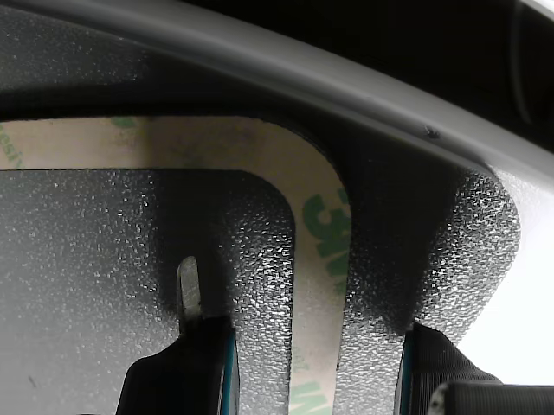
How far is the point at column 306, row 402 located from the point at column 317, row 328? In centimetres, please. 2.3 cm
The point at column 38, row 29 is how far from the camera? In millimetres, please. 98 mm
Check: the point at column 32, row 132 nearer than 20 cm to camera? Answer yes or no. yes
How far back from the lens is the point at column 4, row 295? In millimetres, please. 128 mm
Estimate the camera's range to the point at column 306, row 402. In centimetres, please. 13.5 cm
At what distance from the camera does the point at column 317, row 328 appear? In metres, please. 0.125 m
